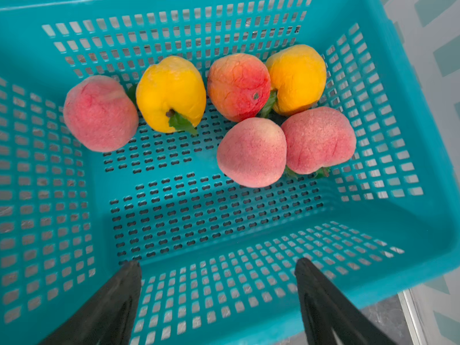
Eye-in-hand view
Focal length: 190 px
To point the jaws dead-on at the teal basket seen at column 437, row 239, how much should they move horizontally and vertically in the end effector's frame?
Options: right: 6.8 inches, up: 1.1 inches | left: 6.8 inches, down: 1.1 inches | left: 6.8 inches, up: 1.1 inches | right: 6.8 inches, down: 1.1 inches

right: 6.8 inches, down: 1.1 inches

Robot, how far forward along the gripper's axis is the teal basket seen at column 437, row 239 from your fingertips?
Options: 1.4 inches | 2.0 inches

2.0 inches

